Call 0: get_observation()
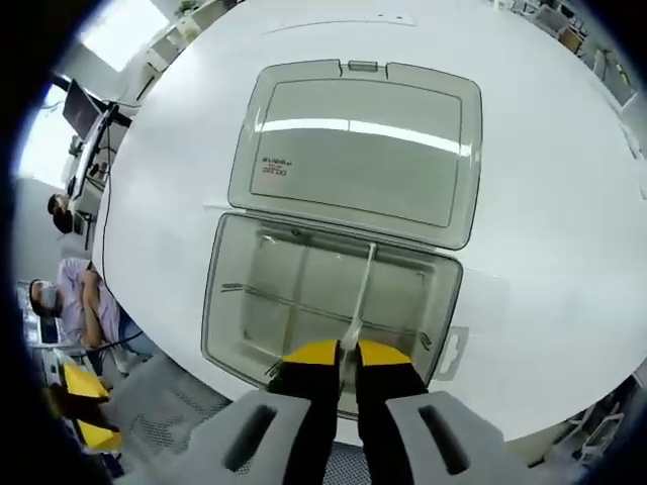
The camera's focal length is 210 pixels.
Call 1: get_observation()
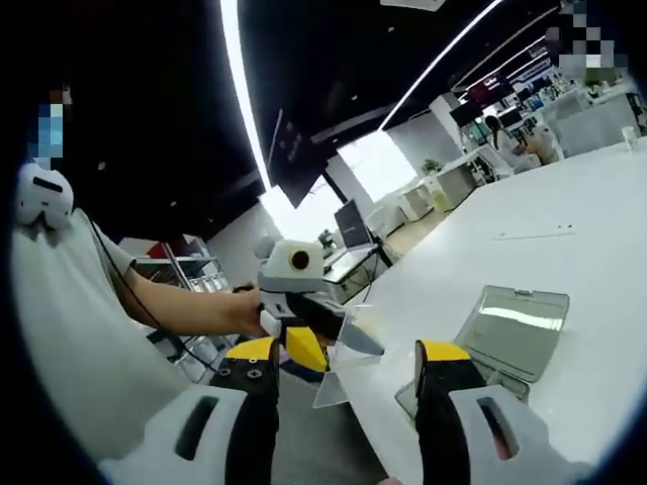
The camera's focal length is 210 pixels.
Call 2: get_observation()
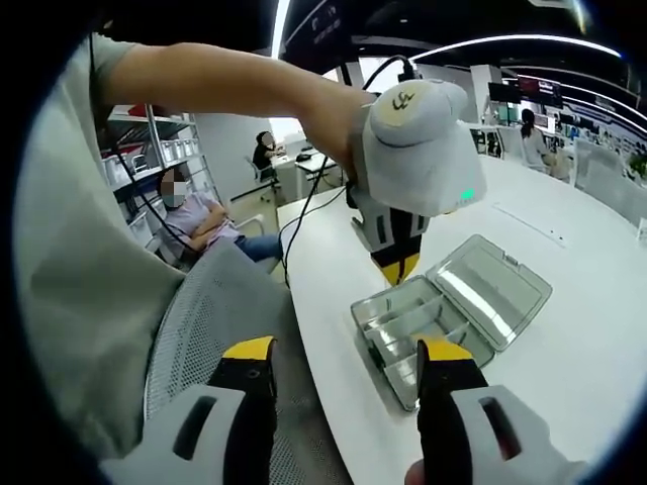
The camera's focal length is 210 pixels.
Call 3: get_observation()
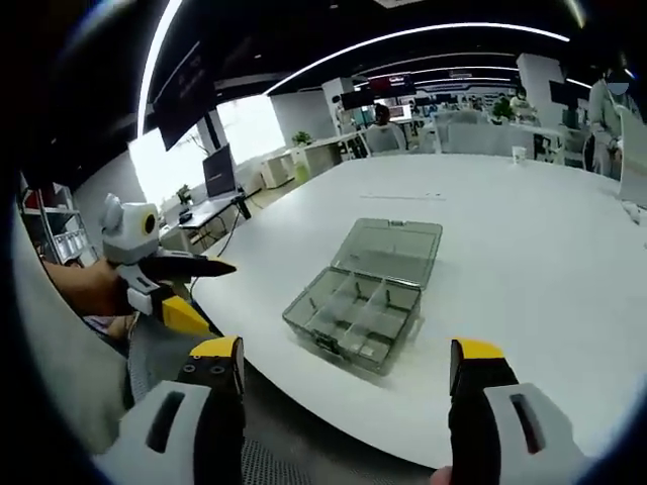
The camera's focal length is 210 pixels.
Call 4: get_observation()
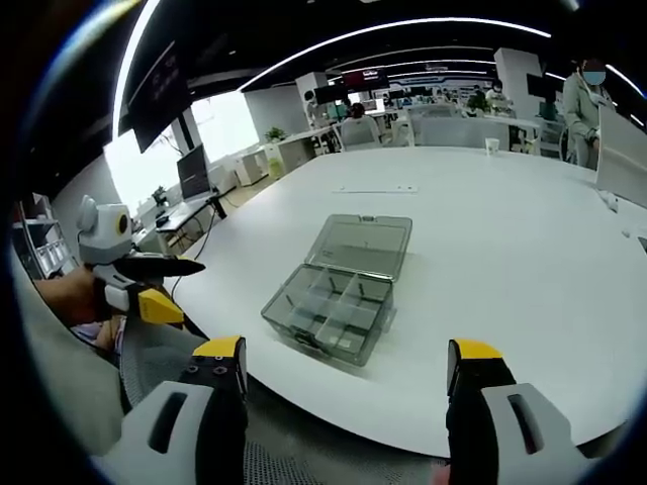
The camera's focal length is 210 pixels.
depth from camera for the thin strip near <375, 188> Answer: 66.8 cm.
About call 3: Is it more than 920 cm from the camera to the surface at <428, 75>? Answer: No.
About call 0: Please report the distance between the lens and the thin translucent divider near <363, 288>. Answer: 15.7 cm.
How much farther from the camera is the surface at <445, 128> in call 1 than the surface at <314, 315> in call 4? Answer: 434.2 cm.
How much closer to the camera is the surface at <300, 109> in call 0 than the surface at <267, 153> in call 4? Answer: 370.7 cm.
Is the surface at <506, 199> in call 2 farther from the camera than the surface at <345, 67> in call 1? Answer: No.
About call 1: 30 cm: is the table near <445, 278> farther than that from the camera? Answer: Yes.
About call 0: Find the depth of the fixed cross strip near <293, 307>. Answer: 16.6 cm.
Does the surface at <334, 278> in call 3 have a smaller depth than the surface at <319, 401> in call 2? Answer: No.
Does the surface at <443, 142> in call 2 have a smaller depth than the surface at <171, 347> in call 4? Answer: Yes.
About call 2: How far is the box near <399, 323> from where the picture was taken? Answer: 24.2 cm.
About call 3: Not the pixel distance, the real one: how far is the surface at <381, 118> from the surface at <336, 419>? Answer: 252.0 cm.
